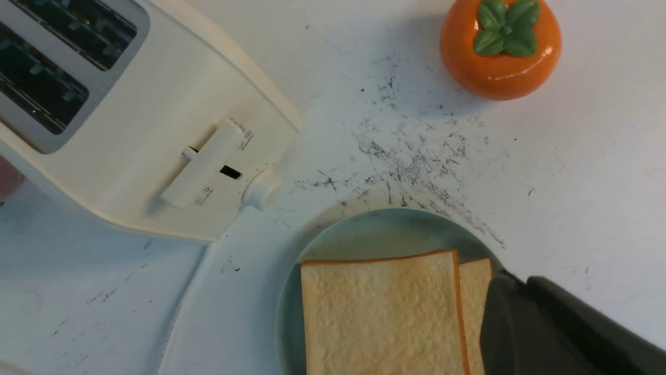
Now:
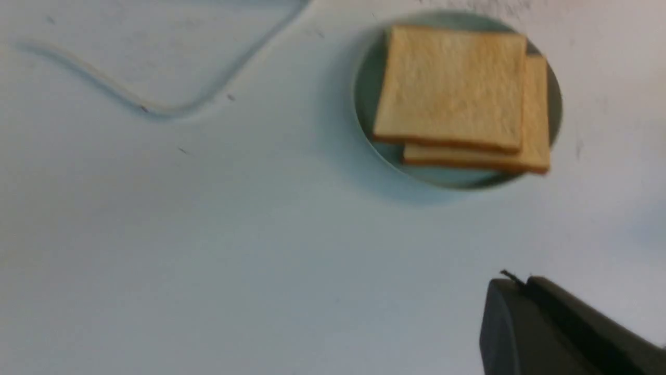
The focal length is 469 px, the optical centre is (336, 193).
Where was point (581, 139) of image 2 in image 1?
hidden
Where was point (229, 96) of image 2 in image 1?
out of view
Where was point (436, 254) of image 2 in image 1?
out of view
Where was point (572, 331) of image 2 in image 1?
on the gripper
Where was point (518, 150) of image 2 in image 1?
out of view
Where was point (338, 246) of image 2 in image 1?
out of view
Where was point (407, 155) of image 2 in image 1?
out of view
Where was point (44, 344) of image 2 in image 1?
out of view
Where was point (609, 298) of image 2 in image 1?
out of view
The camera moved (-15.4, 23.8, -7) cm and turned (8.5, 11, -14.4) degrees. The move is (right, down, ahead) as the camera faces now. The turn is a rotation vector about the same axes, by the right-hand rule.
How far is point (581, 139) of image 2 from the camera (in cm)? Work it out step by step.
In image 1: hidden, so can't triangulate
Depth by eye: about 40.2 cm
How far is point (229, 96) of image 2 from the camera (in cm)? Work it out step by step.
In image 1: out of view, so can't triangulate
Depth by eye: about 37.6 cm
